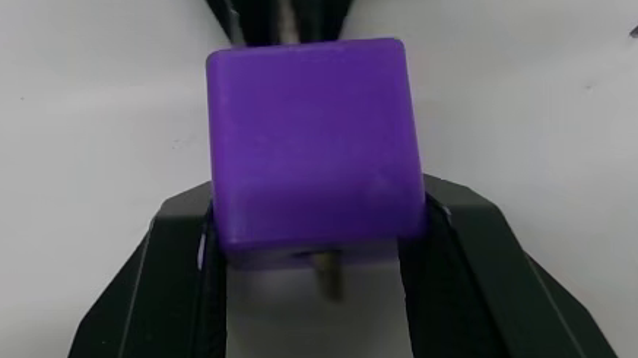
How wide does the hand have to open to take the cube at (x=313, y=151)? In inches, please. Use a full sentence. The width across the cube at (x=313, y=151) works out to 1.1 in.
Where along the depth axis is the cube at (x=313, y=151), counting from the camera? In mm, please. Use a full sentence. The cube at (x=313, y=151) lies at roughly 77 mm from the camera.
